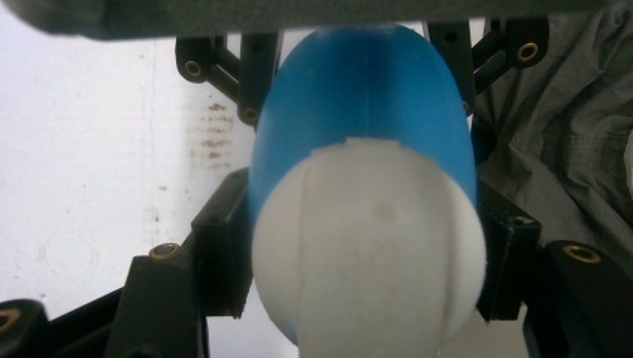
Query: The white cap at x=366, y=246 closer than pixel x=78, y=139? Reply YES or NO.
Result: YES
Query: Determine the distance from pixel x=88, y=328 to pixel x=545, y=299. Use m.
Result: 0.096
